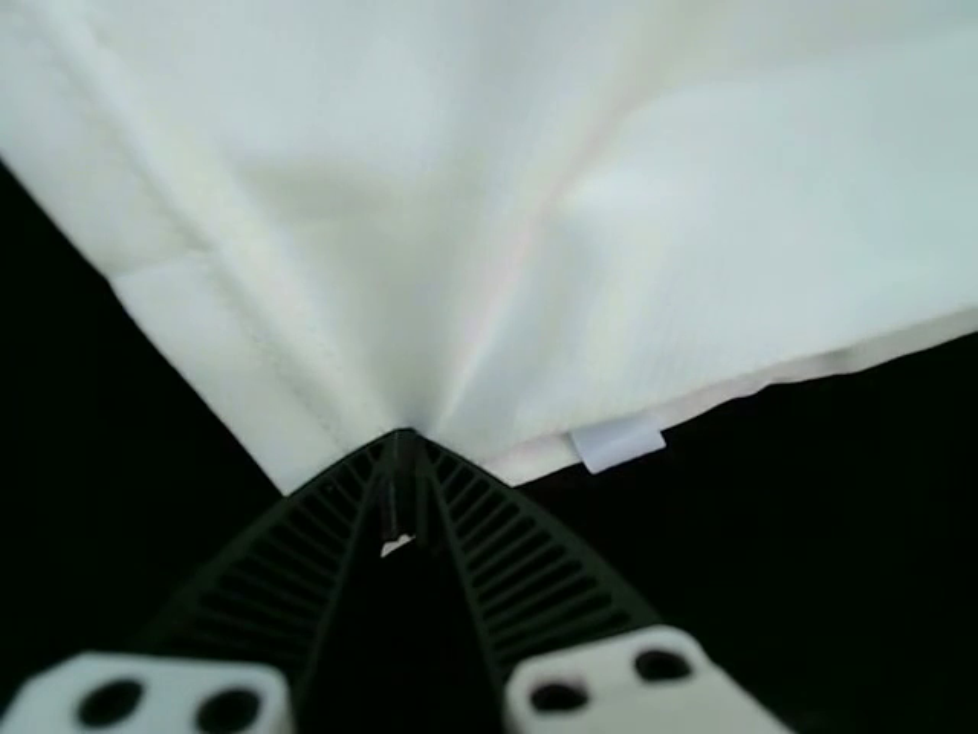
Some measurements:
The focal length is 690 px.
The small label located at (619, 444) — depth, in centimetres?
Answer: 15.9 cm
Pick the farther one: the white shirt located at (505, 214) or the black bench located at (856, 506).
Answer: the black bench
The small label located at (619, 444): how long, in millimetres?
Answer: 19 mm
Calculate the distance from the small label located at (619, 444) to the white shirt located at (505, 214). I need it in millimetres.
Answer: 59 mm
